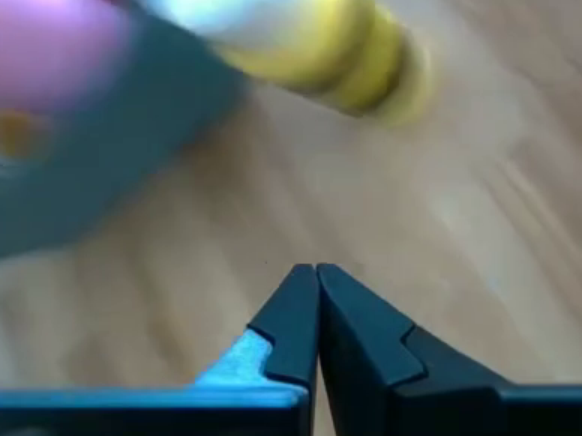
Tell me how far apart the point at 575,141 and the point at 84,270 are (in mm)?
235

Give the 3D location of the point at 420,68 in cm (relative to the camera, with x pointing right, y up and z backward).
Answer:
(4.5, 5.2, -16.8)

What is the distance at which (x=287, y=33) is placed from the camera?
101 millimetres

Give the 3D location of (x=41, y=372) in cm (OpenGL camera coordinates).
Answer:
(-14.7, -9.1, -28.5)

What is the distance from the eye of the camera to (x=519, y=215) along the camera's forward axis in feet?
0.505

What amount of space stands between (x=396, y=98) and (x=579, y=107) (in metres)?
0.057

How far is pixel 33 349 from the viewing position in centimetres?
28.8

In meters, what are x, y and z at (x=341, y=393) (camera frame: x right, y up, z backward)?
(0.008, -0.029, -0.083)

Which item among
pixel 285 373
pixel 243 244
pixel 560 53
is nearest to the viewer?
pixel 285 373

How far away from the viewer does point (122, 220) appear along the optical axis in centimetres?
24.7

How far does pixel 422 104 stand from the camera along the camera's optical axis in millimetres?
169

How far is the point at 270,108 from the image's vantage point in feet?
0.657

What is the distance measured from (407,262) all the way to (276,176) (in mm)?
63

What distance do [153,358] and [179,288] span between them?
0.129ft

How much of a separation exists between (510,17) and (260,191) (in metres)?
0.110

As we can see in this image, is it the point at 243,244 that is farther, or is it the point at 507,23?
the point at 243,244

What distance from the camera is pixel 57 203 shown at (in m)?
0.204

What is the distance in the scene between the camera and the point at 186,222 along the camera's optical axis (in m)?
0.224

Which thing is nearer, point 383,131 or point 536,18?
point 536,18

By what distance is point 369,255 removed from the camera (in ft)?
0.589

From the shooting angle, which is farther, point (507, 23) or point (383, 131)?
point (383, 131)

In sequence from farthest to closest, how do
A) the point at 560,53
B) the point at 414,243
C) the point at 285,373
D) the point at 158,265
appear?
the point at 158,265 > the point at 414,243 > the point at 560,53 > the point at 285,373

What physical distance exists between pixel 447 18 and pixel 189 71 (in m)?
0.090
